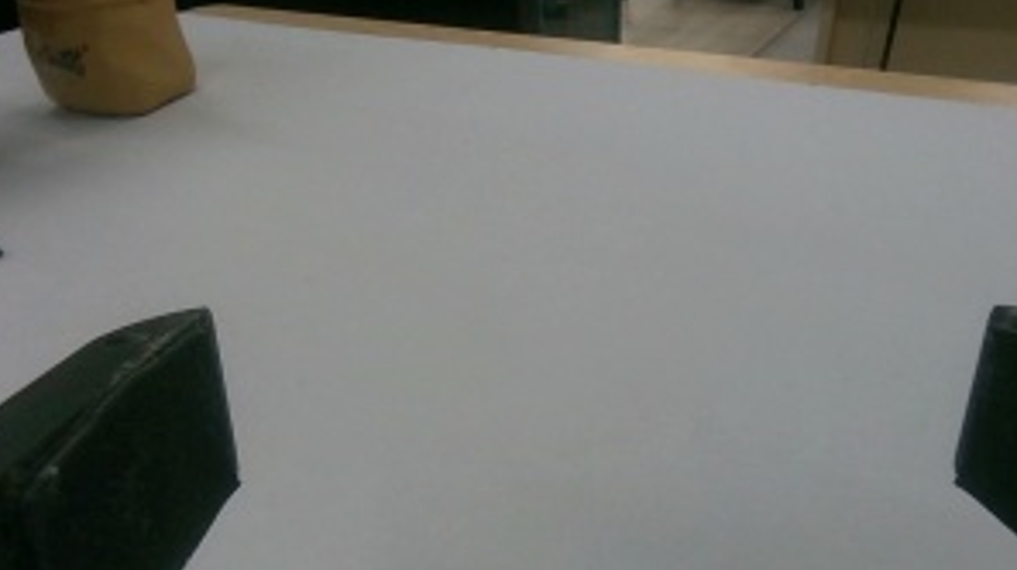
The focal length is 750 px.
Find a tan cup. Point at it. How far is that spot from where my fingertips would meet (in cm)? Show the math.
Where the fingertips would meet: at (601, 396), depth: about 11.2 cm
Tan cup: at (111, 56), depth: about 39.6 cm
Forward = object depth - fingertip depth = 39.6 - 11.2 = 28.4 cm
Right of the fingertips: about -23.9 cm
Down from the fingertips: about -16.5 cm
Straight-line distance = sqrt(forward^2 + right^2 + down^2) = sqrt(28.4^2 + (-23.9)^2 + (-16.5)^2) = 40.6 cm
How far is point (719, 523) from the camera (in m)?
0.17
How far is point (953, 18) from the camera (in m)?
1.33
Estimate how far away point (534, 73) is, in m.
0.44
